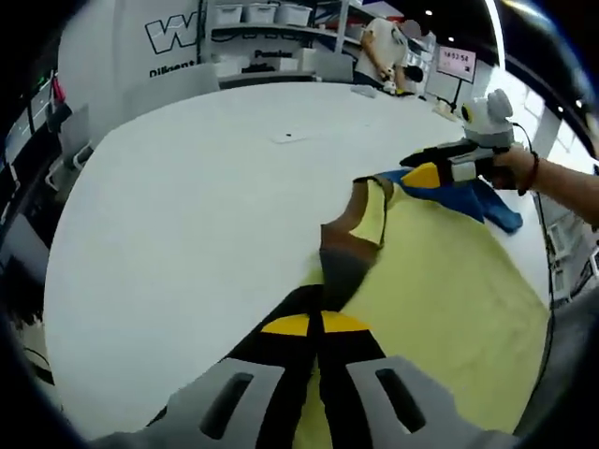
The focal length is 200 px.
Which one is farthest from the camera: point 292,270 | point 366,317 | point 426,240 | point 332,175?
point 332,175

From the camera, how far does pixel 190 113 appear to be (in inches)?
16.54

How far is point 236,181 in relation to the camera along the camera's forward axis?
224 mm

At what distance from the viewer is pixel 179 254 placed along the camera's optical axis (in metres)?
0.15

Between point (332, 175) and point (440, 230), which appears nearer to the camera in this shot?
point (440, 230)

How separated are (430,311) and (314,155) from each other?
0.801 feet

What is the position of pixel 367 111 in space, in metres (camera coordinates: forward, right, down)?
(0.503, 0.189, -0.336)

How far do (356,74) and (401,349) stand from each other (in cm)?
190.3

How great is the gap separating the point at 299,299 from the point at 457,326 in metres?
0.15

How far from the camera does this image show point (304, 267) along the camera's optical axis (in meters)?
0.16

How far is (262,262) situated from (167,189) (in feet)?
0.55

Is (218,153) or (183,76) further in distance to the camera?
(183,76)

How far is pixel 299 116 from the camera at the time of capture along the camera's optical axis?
1.303 ft

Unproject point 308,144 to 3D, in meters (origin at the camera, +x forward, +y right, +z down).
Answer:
(0.301, 0.007, -0.128)

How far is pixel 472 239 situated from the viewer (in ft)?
0.63

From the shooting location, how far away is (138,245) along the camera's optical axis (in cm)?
15.1

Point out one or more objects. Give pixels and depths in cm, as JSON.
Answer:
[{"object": "white table", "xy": [187, 215], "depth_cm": 18.2}, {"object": "garment", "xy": [440, 272], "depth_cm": 15.9}]

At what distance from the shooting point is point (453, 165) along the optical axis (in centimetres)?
17.4
